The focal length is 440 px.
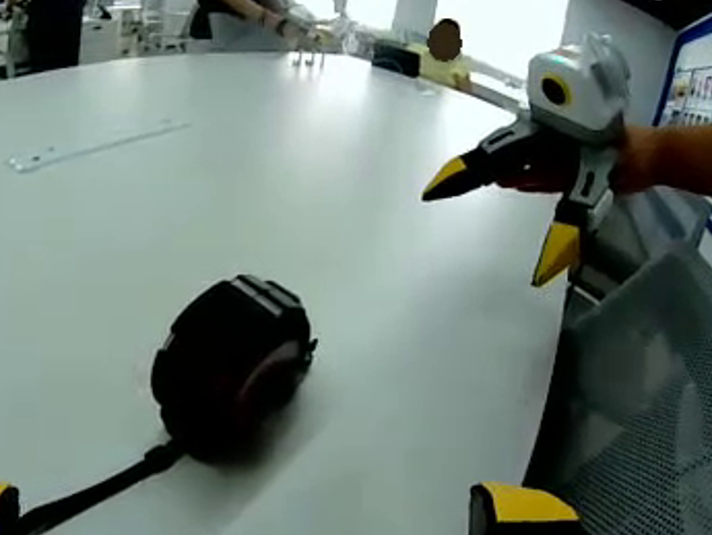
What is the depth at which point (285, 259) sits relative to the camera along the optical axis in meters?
0.389

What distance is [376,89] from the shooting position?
1.308m

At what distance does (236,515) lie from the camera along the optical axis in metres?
0.189

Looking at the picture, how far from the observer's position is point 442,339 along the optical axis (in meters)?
0.355

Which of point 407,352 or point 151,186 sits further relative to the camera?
point 151,186

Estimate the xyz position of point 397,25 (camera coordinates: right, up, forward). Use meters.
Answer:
(0.681, 3.122, 5.077)

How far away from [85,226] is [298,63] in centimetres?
131.5

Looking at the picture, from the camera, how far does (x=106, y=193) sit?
0.406 meters

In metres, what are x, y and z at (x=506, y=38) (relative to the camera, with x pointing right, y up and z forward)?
(1.984, 2.763, 4.621)

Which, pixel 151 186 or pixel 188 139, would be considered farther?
pixel 188 139

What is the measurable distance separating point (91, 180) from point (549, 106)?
467 mm

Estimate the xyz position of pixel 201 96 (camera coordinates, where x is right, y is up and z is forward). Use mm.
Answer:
(-301, 356, 803)

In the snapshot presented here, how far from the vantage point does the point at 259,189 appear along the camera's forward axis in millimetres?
495

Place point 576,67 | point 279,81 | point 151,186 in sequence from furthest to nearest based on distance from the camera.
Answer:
1. point 279,81
2. point 151,186
3. point 576,67

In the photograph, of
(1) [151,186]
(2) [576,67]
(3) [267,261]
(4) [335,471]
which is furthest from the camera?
(1) [151,186]

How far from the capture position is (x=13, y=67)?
1854 mm

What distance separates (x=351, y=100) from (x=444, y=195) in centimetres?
79.9

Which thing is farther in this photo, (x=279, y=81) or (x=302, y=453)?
(x=279, y=81)

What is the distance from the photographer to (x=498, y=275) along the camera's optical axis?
47.8 cm

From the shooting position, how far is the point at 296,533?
19.1 cm

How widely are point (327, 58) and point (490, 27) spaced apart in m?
3.987

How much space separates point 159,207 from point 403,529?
0.366m

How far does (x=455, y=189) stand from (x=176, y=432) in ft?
0.938
